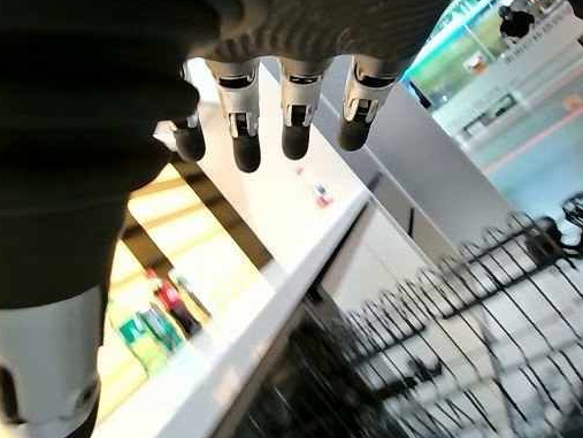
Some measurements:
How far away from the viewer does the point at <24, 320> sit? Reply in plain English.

5.7 cm from the camera.

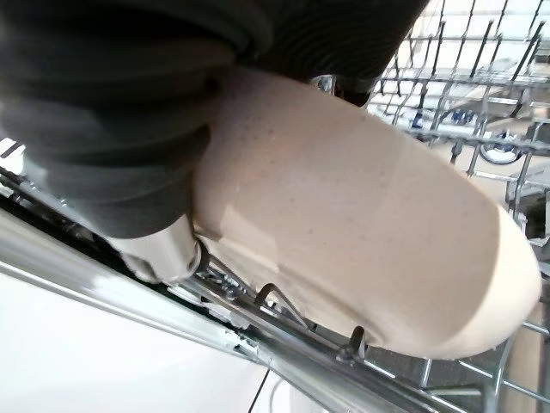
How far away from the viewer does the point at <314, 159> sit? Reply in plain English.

6.9 cm from the camera.

